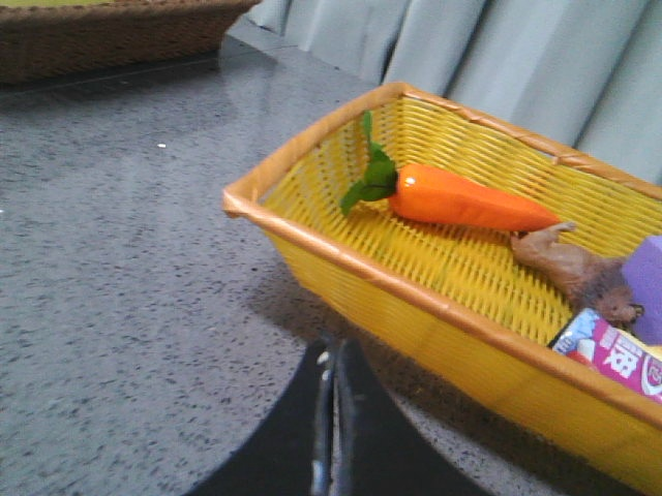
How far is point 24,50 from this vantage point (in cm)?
35.5

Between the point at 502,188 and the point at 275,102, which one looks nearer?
the point at 502,188

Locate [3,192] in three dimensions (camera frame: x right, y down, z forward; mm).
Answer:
(-184, -25, 284)

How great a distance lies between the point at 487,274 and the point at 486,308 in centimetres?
3.6

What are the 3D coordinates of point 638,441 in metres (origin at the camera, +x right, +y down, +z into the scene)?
(0.118, 0.080, 0.199)

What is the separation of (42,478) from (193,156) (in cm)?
24.8

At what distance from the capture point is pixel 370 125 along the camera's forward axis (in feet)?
1.263

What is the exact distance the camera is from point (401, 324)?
0.236 meters

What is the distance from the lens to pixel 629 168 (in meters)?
0.563

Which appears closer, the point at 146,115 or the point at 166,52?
the point at 146,115

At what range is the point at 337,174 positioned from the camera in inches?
13.40

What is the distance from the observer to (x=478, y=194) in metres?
0.370

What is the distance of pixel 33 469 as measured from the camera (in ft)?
0.575

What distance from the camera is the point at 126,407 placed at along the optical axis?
204 millimetres

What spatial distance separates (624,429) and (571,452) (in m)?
0.052

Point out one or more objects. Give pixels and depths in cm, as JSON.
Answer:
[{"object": "pink box", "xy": [621, 357], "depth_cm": 24.1}, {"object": "yellow basket", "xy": [341, 264], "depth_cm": 21.3}, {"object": "carrot", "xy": [471, 202], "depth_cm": 36.6}, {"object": "brown toy animal", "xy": [578, 273], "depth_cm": 34.2}]

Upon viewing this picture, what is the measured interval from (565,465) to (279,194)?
193mm

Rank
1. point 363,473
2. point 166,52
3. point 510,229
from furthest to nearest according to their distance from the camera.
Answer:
point 166,52
point 510,229
point 363,473
